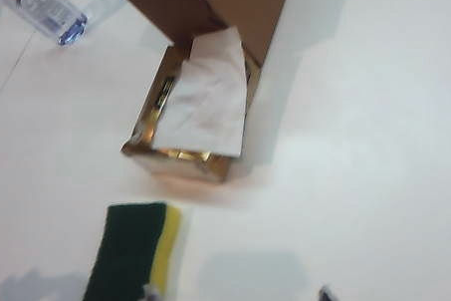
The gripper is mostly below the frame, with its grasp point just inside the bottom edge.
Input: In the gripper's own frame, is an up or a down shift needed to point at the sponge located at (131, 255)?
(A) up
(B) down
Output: B
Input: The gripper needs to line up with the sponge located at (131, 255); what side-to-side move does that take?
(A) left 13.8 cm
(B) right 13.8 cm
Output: A
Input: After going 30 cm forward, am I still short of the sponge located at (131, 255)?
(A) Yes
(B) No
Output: B
